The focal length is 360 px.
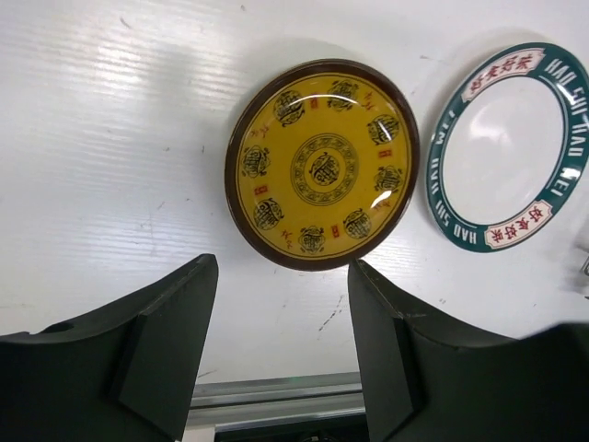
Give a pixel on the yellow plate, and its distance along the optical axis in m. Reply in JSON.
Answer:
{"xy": [323, 165], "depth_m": 0.267}

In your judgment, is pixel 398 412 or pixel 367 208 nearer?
pixel 398 412

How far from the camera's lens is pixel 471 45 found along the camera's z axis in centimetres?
27.9

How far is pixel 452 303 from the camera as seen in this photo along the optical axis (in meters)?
0.375

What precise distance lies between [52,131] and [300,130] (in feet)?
0.509

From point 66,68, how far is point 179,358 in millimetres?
194

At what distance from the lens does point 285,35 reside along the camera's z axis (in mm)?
237

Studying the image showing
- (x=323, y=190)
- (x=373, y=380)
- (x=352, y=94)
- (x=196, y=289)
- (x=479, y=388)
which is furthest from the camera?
(x=323, y=190)

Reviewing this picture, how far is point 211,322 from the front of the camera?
11.71 inches

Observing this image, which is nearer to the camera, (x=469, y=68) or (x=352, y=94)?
(x=352, y=94)

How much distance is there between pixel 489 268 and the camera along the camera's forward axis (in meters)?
0.373

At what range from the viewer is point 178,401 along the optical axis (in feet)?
0.343

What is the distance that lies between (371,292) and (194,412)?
295 millimetres

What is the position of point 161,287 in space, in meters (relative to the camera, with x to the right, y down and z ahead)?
(-0.039, 0.019, 0.105)

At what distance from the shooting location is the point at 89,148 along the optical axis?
22.7 centimetres

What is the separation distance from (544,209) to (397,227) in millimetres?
156

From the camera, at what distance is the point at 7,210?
22.5 centimetres

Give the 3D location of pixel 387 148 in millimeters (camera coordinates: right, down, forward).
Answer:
(72, -58, 278)
